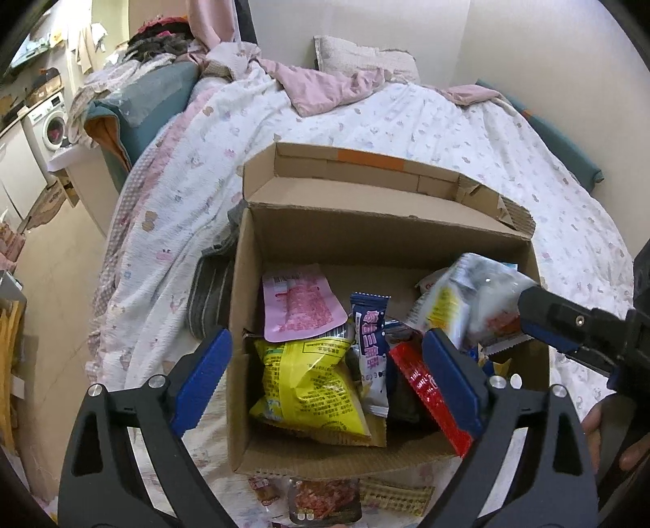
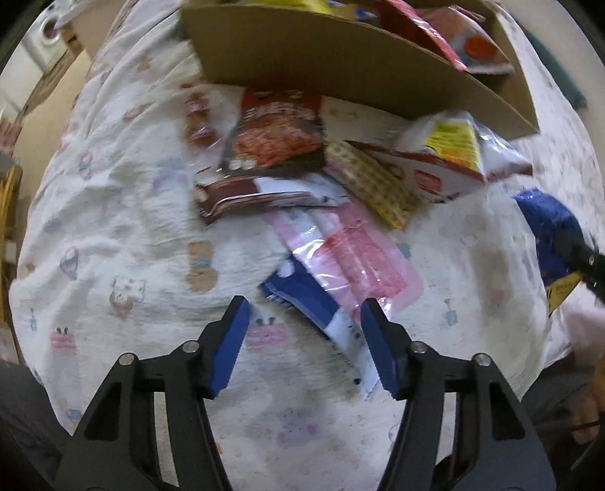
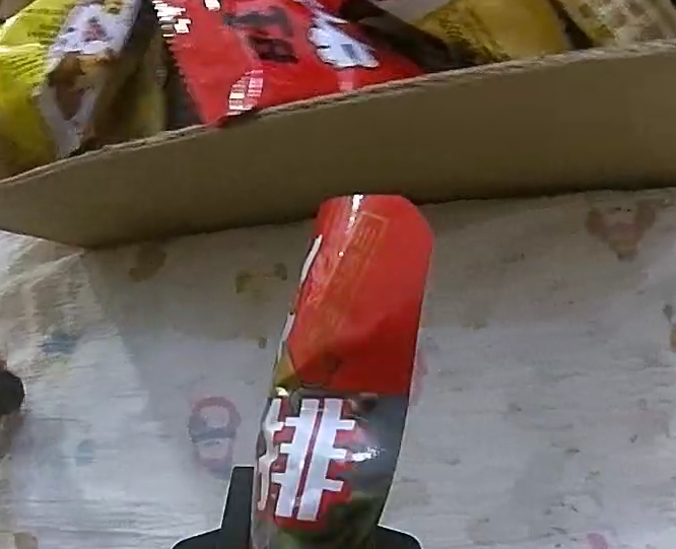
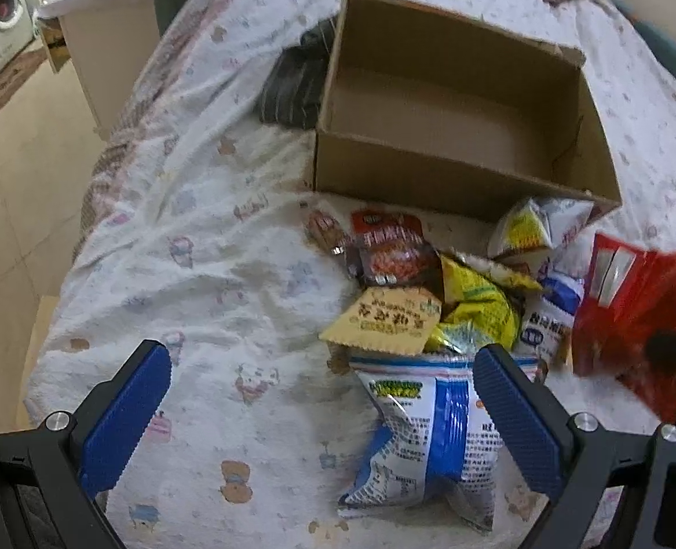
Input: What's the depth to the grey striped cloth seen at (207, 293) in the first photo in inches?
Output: 9.1 in from the camera.
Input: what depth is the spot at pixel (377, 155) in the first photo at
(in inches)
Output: 12.9 in.
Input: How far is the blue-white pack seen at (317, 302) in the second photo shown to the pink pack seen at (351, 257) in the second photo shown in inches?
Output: About 1.5 in.
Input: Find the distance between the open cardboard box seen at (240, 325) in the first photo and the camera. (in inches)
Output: 6.0 in or so.
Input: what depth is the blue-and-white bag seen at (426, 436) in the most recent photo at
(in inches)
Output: Roughly 6.2 in from the viewpoint.
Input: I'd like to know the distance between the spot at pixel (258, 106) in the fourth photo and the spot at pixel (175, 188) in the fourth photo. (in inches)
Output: Roughly 5.1 in in a straight line.
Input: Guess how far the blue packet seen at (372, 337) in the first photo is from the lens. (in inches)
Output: 6.1 in from the camera.
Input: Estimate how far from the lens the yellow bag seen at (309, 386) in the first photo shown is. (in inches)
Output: Roughly 5.6 in.
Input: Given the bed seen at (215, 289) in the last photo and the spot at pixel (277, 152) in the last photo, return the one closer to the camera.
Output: The bed seen at (215, 289) in the last photo, I think.
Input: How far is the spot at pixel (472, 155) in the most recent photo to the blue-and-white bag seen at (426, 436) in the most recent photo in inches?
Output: I'd say 11.8 in.
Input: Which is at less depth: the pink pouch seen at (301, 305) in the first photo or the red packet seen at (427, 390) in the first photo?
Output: The red packet is closer.
